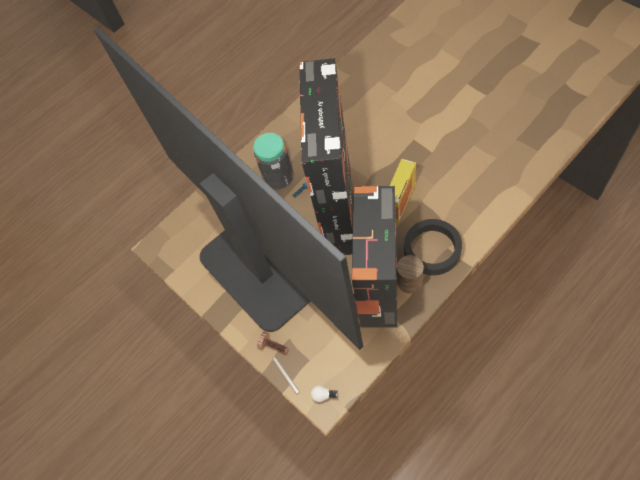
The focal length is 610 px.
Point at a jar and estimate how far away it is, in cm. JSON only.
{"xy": [273, 160], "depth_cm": 109.8}
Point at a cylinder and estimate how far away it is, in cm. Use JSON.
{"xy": [410, 274], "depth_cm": 100.0}
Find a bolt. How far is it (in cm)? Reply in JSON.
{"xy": [270, 343], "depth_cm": 102.0}
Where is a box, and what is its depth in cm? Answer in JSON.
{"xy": [403, 185], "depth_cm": 106.8}
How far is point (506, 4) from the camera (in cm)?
133.1
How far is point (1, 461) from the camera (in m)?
1.683
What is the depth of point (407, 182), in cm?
107.2
